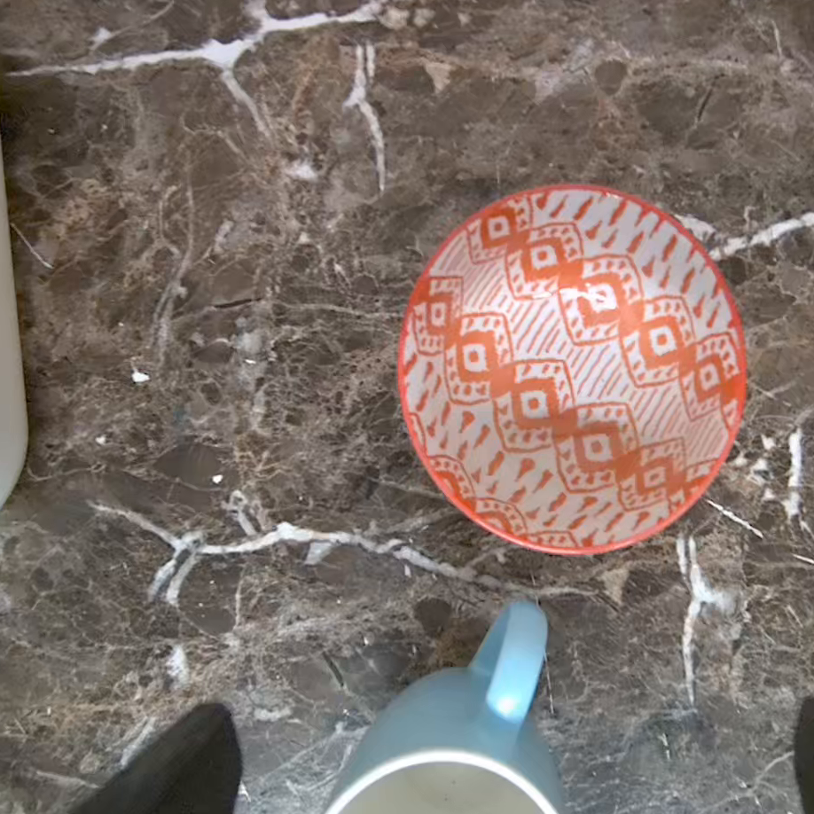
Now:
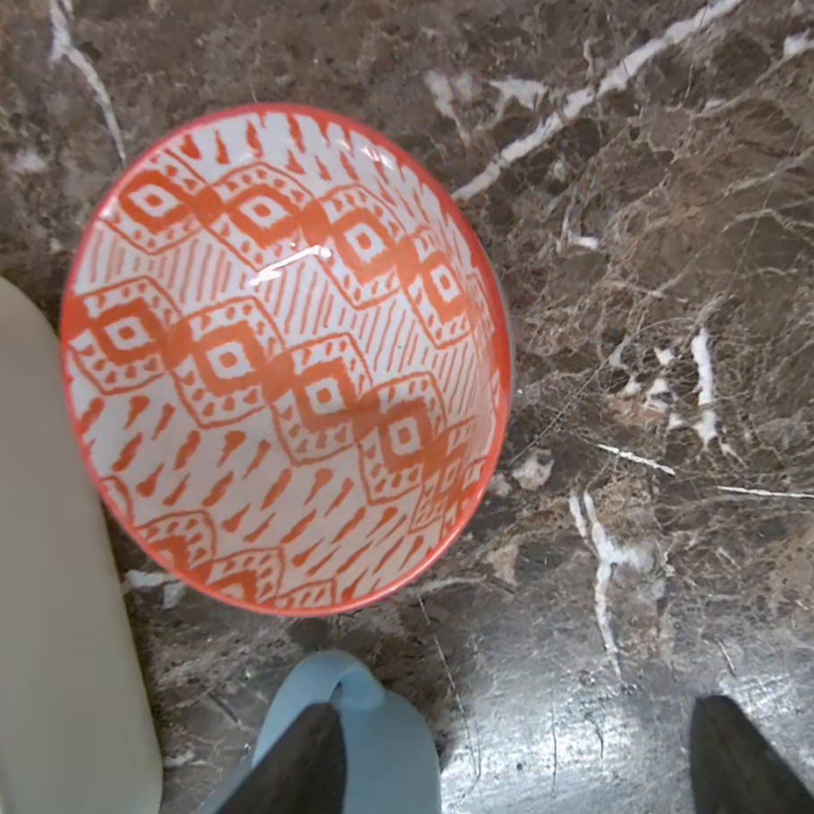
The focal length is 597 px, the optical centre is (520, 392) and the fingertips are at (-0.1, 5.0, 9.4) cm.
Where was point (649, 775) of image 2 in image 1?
[702, 801]
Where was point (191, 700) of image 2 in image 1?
[304, 657]
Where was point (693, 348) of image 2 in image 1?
[790, 441]
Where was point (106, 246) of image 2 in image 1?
[459, 247]
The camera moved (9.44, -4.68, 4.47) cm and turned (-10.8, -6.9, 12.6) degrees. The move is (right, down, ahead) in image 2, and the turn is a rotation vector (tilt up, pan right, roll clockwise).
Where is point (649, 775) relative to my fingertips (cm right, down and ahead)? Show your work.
Match in image 1: (702, 801)
Lens distortion: small
With the camera's turn undone = (702, 801) rotated by (10.8, 6.9, -12.6) degrees = (832, 617)
Disparity in x = 832 - 649 = 183 px
Pixels from centre = 832 - 520 = 312 px
Depth = (focal length · move right - pixels from centre · move ahead) / disparity = (597 · 9.44 - 312 · 4.47) / 183 = (5635.68 - 1394.64) / 183 = 4241.04 / 183 = 23.2 cm
Right of the camera ≈ 5.0 cm
Down from the camera ≈ 14.0 cm
Offset = (right, down, depth) - fingertips = (5.0, 14.0, 23.2) - (-0.1, 5.0, 9.4) = (5.1, 9.0, 13.8) cm
Would the fingertips close on that exact spot? no
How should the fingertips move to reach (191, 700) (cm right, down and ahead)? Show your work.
Match in image 1: (304, 657)
Lens distortion: small
With the camera's turn undone = (304, 657) rotated by (10.8, 6.9, -12.6) degrees = (438, 555)
Disparity in x = 438 - 191 = 247 px
Pixels from centre = 438 - 520 = -82 px
Depth = (focal length · move right - pixels from centre · move ahead) / disparity = (597 · 9.44 - (-82) · 4.47) / 247 = (5635.68 - (-366.54)) / 247 = 6002.22 / 247 = 24.3 cm
Right of the camera ≈ -13.5 cm
Down from the camera ≈ 11.8 cm
Offset = (right, down, depth) - fingertips = (-13.5, 11.8, 24.3) - (-0.1, 5.0, 9.4) = (-13.4, 6.8, 14.9) cm
Would the fingertips close on that exact spot? no
